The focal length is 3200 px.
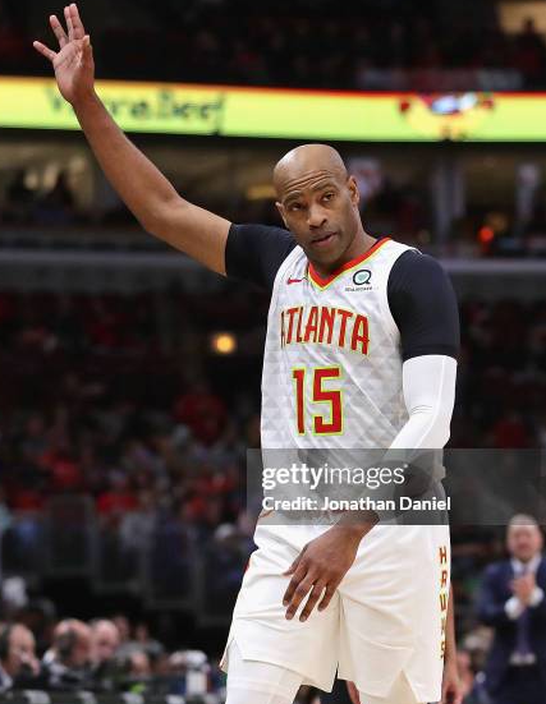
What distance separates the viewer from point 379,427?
8.59 m

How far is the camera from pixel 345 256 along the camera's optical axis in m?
8.71

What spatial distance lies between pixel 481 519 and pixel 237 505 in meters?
2.68

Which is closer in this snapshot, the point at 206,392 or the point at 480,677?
the point at 480,677

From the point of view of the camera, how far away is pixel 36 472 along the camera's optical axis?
34.8 m

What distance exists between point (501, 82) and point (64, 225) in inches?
277

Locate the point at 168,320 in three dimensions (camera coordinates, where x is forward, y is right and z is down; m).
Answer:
(49.78, -1.63, -0.50)

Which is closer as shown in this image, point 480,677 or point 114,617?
point 480,677

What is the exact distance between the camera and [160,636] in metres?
29.6

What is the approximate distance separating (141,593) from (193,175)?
2567 cm

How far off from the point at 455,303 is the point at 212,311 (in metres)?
41.2

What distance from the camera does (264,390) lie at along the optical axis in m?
8.94

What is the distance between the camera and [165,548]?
94.7 feet

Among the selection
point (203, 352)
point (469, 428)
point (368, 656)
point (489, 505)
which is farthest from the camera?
point (203, 352)

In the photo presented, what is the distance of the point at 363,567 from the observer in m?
8.45

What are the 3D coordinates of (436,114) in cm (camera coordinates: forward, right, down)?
(4901, 250, -364)

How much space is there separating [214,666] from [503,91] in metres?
26.2

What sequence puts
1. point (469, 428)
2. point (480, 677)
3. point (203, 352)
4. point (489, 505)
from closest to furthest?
1. point (480, 677)
2. point (489, 505)
3. point (469, 428)
4. point (203, 352)

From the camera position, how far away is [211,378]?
161 ft

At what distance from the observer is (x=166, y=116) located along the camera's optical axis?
1853 inches

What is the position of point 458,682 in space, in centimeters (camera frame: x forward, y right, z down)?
(930, 54, 96)

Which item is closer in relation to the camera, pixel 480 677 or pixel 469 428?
pixel 480 677

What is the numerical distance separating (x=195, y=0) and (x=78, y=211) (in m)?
4.72
